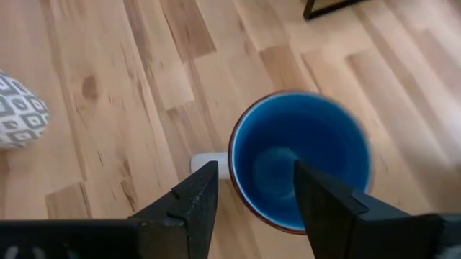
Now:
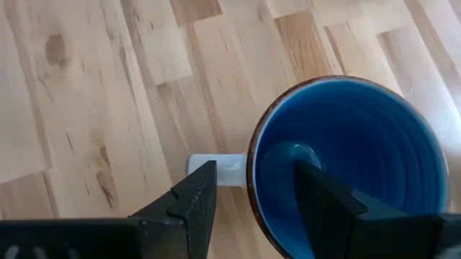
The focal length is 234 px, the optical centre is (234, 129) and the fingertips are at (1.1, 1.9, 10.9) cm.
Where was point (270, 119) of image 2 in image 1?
[243, 126]
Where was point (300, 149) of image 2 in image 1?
[284, 153]
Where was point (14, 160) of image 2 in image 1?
[58, 175]
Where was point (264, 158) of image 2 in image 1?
[256, 161]
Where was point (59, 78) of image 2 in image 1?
[92, 109]
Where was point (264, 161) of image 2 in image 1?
[257, 163]
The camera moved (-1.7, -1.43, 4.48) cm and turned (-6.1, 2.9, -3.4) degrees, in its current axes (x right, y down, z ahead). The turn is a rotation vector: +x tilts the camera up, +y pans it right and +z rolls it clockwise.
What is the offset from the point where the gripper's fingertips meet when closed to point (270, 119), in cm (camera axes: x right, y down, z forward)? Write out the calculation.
Same point in image 1: (243, 126)
Lens distortion: small
Without the rotation = (243, 126) rotated by (6.1, -2.9, 3.4) degrees = (232, 101)
Parallax in x = 232 - 270 = -38 px
Pixels from centre = 232 - 234 = -2 px
Depth = (focal length × move right - pixels from centre × move ahead) / parallax = (234 × (-1.7) - (-2) × 4.48) / (-38) = (-397.8 - (-8.96)) / (-38) = -388.84 / (-38) = 10.2 cm
Right of the camera = (x - centre x) × depth / focal length = (270 - 234) × 10.2 / 234 = 1.6 cm
Down from the camera = (y - centre y) × depth / focal length = (119 - 129) × 10.2 / 234 = -0.4 cm
Offset = (right, down, depth) - fingertips = (1.6, -0.4, 10.2) - (1.1, 1.9, 10.9) = (0.5, -2.3, -0.7) cm
Would closing now pinch that exact spot? no
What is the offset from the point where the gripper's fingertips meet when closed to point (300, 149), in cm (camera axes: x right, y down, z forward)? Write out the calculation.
Same point in image 1: (284, 153)
Lens distortion: small
Without the rotation = (284, 153) rotated by (6.1, -2.9, 3.4) degrees = (271, 130)
Parallax in x = 271 - 300 = -29 px
Pixels from centre = 271 - 234 = 37 px
Depth = (focal length × move right - pixels from centre × move ahead) / parallax = (234 × (-1.7) - 37 × 4.48) / (-29) = (-397.8 - 165.76) / (-29) = -563.56 / (-29) = 19.4 cm
Right of the camera = (x - centre x) × depth / focal length = (300 - 234) × 19.4 / 234 = 5.5 cm
Down from the camera = (y - centre y) × depth / focal length = (149 - 129) × 19.4 / 234 = 1.7 cm
Offset = (right, down, depth) - fingertips = (5.5, 1.7, 19.4) - (1.1, 1.9, 10.9) = (4.4, -0.2, 8.5) cm
Would closing now pinch that exact spot? no
